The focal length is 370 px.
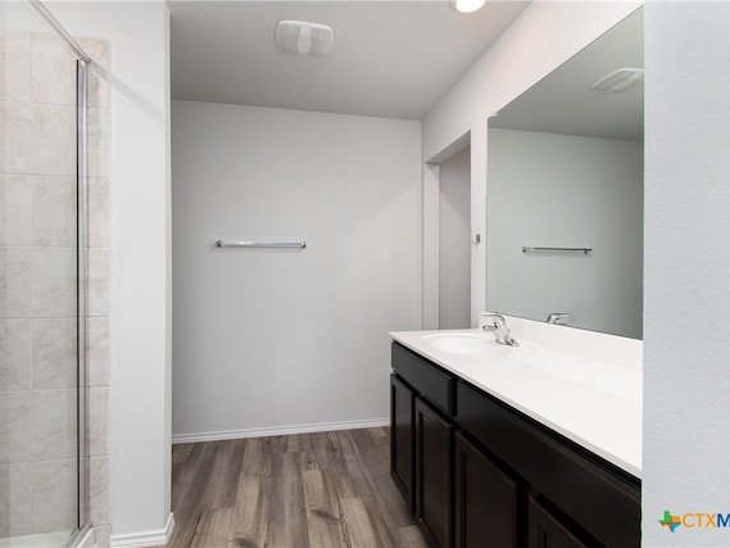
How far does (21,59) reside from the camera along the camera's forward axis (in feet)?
4.15

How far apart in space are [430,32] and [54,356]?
2.20 metres

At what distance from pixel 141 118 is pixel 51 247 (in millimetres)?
645

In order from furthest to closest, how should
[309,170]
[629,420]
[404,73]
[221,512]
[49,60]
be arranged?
[309,170], [404,73], [221,512], [49,60], [629,420]

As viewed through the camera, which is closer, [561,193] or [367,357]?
[561,193]

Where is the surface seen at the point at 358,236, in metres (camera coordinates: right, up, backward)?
(-0.05, 0.28, -2.77)

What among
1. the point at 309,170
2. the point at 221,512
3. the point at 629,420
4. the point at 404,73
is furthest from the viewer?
the point at 309,170

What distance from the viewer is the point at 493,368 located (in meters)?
1.21

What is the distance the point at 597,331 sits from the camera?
133cm

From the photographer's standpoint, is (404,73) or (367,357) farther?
(367,357)

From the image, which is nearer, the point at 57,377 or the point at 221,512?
the point at 57,377

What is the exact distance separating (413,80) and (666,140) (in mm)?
2123

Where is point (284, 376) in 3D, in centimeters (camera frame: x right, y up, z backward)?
(-59, -75, -265)

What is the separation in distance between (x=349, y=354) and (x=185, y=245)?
1.40m

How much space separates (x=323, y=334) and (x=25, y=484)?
1.72m

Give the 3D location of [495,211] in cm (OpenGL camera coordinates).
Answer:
(68, 33, -191)

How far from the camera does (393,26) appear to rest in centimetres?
176

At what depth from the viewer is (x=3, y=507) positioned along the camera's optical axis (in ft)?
3.90

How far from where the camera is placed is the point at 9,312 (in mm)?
1229

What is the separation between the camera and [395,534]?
162 centimetres

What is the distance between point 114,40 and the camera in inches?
61.2

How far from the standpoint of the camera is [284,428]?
2.64 metres

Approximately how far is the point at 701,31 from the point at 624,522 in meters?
0.72
